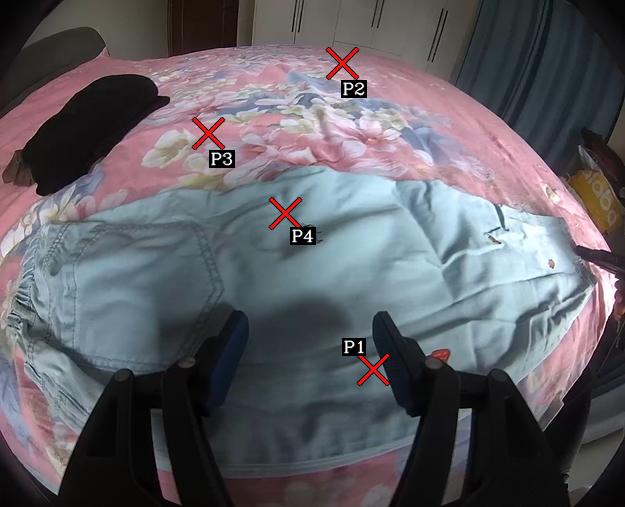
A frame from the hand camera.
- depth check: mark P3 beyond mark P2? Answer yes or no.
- No.
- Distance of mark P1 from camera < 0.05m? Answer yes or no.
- No.
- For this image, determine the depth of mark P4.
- Depth: 0.174m.
